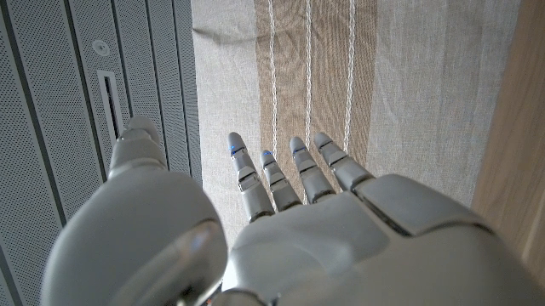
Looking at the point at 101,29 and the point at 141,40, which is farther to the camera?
the point at 141,40

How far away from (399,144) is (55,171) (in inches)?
54.82

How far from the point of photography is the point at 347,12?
470 mm

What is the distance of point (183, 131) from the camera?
1.479 metres

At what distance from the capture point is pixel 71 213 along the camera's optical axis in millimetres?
951

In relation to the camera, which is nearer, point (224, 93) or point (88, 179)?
point (224, 93)

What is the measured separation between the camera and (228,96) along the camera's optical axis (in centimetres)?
66.1

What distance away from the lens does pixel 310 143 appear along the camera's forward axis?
0.567 metres

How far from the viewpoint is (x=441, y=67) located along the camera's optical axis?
41.4cm

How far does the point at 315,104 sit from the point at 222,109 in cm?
33.2

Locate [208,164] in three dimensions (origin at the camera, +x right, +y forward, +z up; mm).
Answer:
(-240, 758, -24)

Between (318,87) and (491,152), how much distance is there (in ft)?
1.269

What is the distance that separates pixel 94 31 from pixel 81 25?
0.160 ft

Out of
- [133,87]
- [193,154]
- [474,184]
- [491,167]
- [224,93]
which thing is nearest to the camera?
[491,167]

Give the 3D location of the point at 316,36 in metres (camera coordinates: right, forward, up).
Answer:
(0.129, 0.507, 0.298)

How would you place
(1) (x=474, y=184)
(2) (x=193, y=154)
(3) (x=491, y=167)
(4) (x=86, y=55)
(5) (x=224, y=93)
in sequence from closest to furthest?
(3) (x=491, y=167) < (1) (x=474, y=184) < (5) (x=224, y=93) < (4) (x=86, y=55) < (2) (x=193, y=154)

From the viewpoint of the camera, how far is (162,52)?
4.198 ft

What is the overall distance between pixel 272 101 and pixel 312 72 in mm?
140

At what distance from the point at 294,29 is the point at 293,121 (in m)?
0.232

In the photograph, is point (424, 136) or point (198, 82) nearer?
point (424, 136)

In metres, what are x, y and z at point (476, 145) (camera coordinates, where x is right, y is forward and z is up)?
(0.454, 0.414, 0.025)

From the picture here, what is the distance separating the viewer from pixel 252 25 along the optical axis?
0.581m

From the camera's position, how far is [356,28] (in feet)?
1.531
